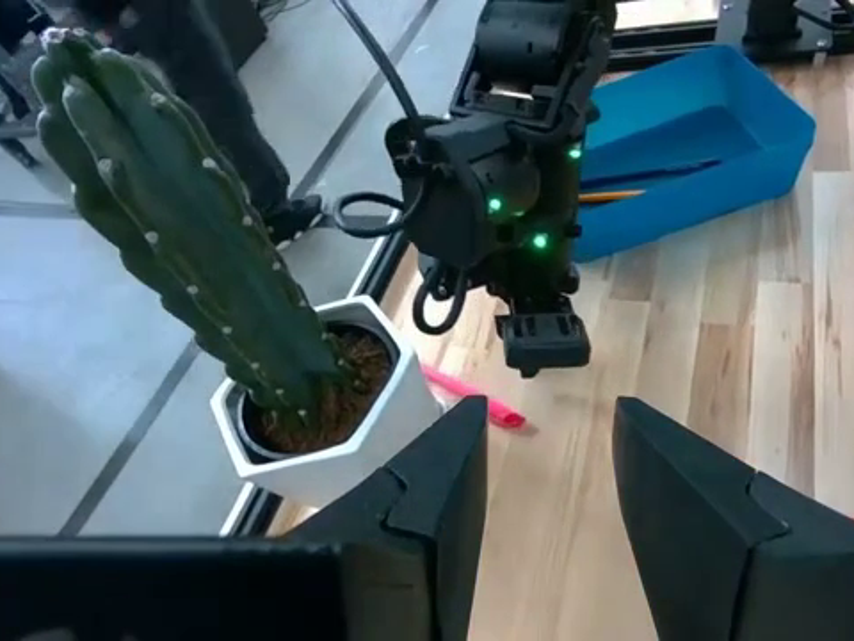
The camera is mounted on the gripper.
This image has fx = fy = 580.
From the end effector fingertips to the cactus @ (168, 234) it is 214 millimeters.
